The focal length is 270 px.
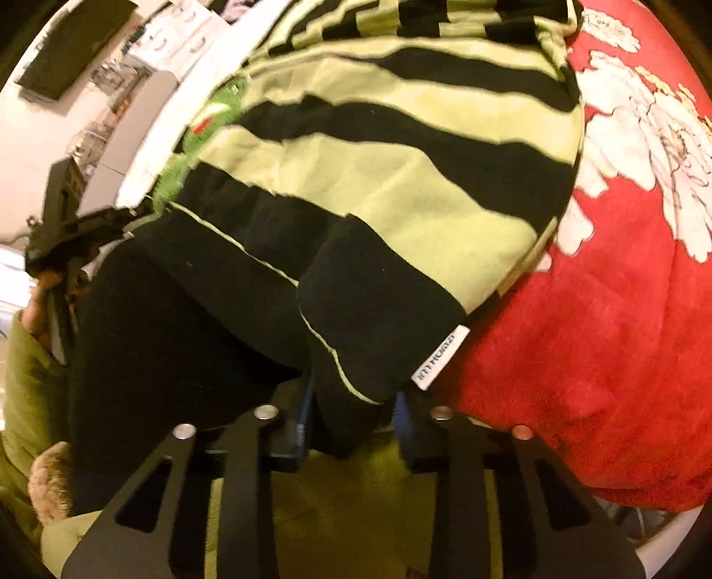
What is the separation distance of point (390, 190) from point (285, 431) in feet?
0.356

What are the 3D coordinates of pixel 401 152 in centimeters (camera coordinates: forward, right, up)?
(12.8, 2.5, 7.3)

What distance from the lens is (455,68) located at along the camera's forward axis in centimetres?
13.1

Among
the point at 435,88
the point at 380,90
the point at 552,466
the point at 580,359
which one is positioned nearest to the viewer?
the point at 552,466

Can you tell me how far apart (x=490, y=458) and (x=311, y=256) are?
0.428 ft

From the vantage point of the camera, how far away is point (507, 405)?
96 millimetres

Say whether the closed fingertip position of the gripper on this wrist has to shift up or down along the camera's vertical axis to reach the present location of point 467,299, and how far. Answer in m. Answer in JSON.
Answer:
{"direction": "up", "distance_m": 0.034}

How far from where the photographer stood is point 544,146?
0.096 metres

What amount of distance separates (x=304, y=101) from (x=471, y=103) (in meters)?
0.126

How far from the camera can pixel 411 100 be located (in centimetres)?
13.8

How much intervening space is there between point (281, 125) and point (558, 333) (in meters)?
0.232

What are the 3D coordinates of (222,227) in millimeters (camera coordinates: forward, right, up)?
(188, -100, 50)

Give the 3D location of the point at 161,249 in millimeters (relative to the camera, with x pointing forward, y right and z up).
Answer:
(174, -151, 34)

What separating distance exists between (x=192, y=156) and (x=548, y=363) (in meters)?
0.329

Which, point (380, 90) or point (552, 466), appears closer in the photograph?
point (552, 466)

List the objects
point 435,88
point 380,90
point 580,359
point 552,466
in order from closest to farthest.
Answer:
1. point 552,466
2. point 580,359
3. point 435,88
4. point 380,90

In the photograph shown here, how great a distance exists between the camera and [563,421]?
80 millimetres

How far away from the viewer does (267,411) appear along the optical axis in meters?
0.082

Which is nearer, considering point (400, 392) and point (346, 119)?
point (400, 392)

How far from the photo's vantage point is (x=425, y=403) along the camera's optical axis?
90 mm

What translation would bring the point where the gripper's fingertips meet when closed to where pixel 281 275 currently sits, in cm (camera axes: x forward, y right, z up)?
(3.2, -4.5, 4.7)

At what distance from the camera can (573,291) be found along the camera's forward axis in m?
0.089

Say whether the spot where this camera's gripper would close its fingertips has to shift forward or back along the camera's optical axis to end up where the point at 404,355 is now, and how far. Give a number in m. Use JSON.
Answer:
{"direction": "back", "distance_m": 0.033}

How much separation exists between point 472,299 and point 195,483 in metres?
0.114

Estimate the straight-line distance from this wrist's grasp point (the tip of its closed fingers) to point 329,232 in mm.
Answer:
74

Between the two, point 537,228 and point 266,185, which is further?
point 266,185

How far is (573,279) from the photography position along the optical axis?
89mm
